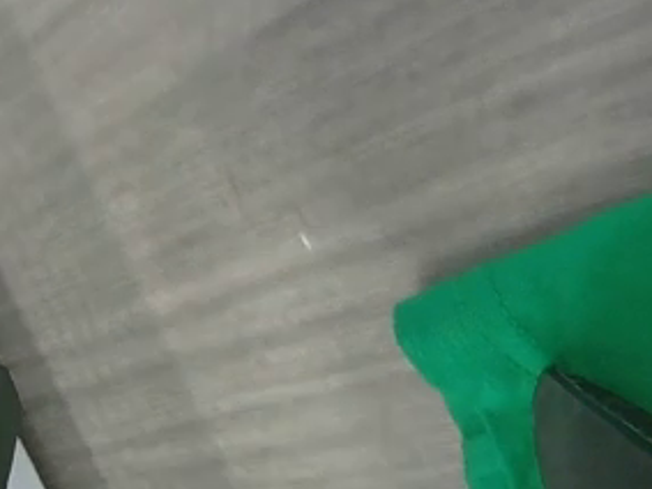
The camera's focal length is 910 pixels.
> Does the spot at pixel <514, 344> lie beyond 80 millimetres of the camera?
yes
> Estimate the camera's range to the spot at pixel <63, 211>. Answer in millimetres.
213 millimetres
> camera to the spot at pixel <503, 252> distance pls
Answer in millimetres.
152 millimetres
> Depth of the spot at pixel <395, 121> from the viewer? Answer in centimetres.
15.5 centimetres
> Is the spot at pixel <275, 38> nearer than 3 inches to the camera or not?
no
